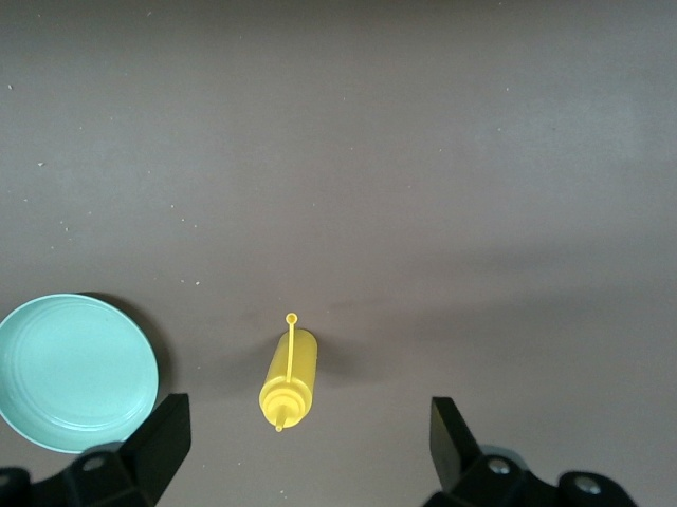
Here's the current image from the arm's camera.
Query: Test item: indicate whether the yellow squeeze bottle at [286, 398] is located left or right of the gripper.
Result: Left
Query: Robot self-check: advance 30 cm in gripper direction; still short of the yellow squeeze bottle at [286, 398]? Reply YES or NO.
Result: NO
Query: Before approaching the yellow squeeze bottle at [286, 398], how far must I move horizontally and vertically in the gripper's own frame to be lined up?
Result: Left: 3.5 cm, then down: 8.6 cm
